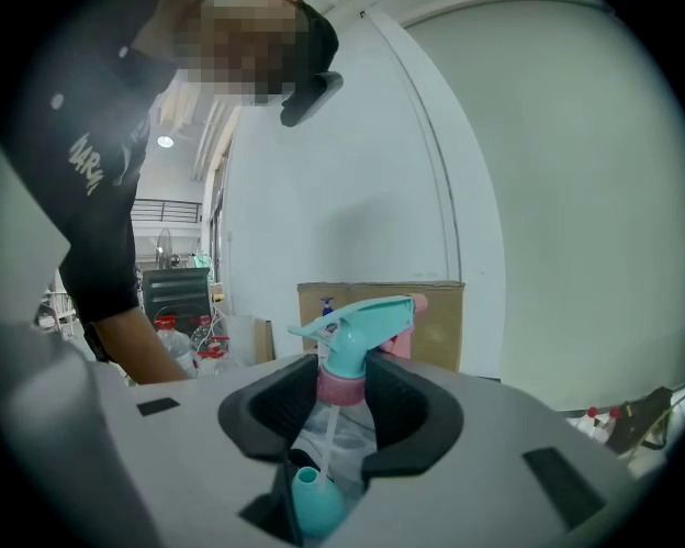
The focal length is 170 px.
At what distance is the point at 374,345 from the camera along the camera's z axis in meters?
0.106

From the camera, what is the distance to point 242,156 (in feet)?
4.557

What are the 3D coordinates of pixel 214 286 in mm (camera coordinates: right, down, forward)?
(-1910, 187, 2116)

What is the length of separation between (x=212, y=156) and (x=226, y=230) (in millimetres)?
4244

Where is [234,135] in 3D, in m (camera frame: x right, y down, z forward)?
(-1.704, -2.174, 1.858)

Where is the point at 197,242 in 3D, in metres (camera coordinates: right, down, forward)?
(-4.385, -0.945, 3.999)

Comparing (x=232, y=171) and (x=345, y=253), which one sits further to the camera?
(x=232, y=171)

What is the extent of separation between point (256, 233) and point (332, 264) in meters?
0.770

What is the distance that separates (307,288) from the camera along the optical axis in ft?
2.229

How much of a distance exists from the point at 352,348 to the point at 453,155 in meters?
0.457

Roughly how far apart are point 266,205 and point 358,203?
727 millimetres

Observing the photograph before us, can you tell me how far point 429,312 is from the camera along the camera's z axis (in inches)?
14.11

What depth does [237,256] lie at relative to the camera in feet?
4.601

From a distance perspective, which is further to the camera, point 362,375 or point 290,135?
point 290,135

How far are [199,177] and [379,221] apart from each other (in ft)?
22.876

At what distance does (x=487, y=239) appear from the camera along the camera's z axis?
0.275 m

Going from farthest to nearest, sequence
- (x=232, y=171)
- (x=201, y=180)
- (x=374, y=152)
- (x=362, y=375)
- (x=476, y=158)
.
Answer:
(x=201, y=180) → (x=232, y=171) → (x=374, y=152) → (x=476, y=158) → (x=362, y=375)

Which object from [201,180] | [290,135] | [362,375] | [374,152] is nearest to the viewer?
[362,375]

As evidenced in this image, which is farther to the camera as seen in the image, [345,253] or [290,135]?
[290,135]

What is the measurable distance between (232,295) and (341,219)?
1.691 metres

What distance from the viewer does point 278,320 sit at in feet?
2.978

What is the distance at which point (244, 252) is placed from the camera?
4.110ft

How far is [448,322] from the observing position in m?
0.329
